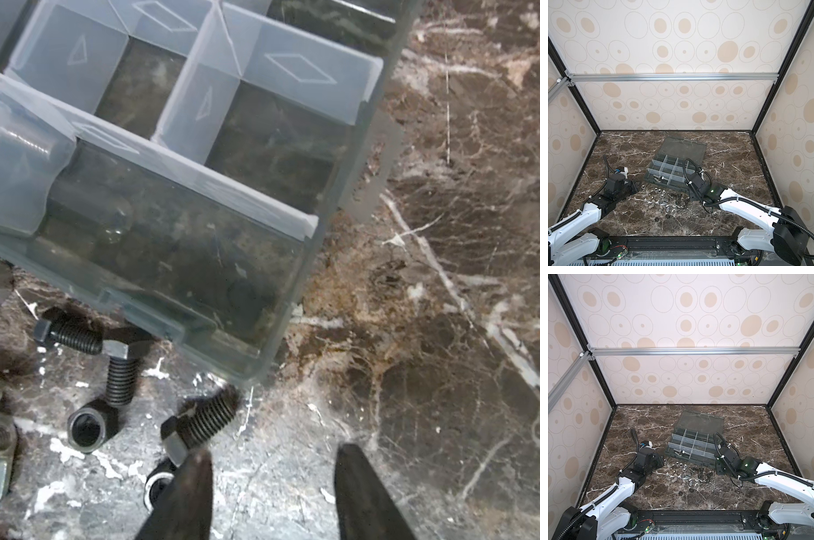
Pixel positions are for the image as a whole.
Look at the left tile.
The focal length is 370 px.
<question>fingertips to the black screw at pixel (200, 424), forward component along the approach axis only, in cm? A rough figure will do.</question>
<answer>6cm.</answer>
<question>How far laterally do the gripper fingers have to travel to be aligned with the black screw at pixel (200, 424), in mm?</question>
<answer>Left: 34mm.</answer>
